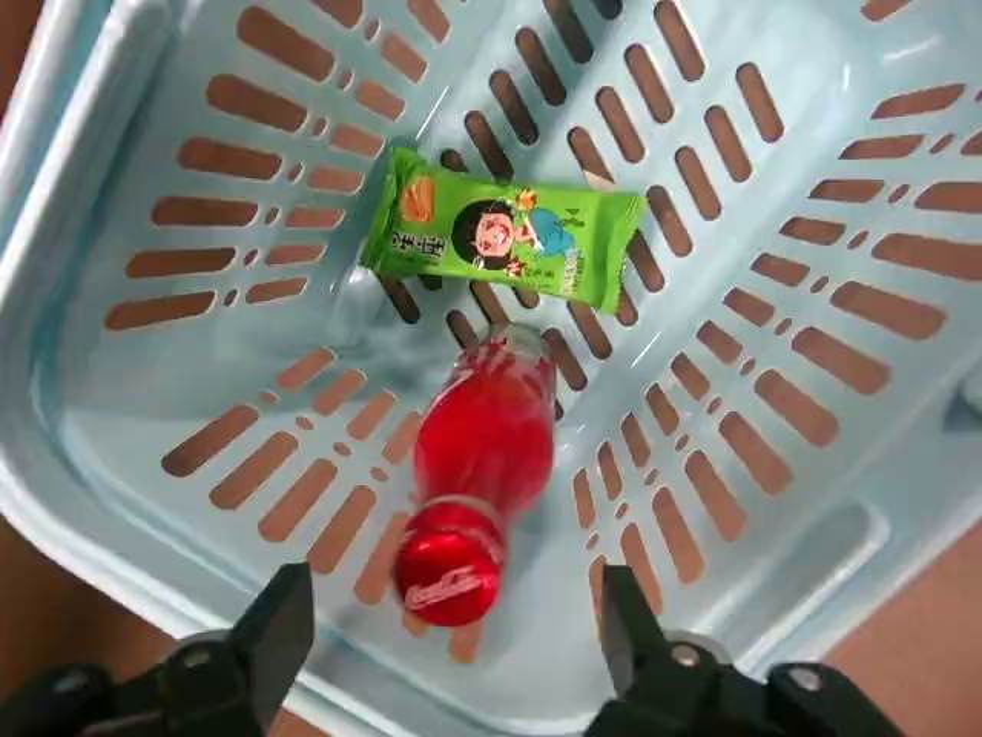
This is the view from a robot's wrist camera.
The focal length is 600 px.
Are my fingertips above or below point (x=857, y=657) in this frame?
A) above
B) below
A) above

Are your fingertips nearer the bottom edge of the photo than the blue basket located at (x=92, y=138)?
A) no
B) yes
B) yes

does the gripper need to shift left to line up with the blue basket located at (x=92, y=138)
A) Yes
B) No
A) Yes

